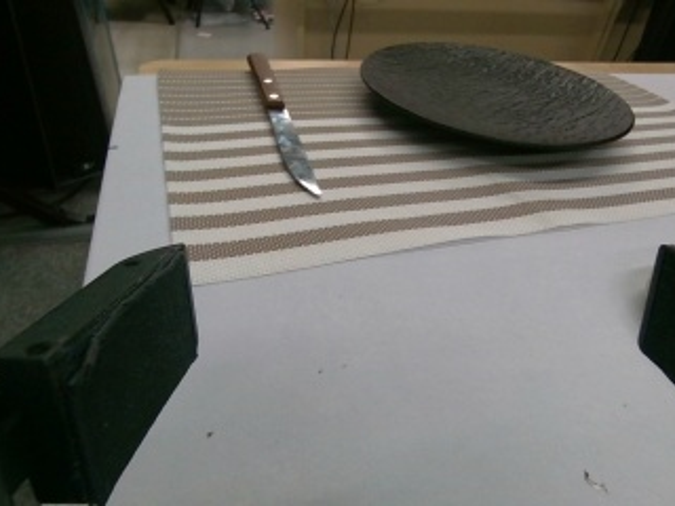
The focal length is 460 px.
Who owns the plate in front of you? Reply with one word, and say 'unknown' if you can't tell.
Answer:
Unknown
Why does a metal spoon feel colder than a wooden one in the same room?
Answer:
Metal conducts heat away from your hand faster than wood does.
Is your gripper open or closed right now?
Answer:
It is open.
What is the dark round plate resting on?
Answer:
The dark plate is resting on a striped placemat.
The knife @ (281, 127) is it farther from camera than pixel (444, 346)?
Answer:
yes
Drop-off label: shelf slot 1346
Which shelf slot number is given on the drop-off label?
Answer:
Slot 1346
